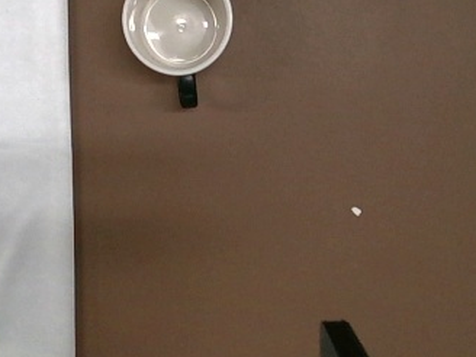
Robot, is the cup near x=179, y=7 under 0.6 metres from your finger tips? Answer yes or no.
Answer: Yes.
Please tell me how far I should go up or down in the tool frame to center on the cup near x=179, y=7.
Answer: Up: 0.132 metres.
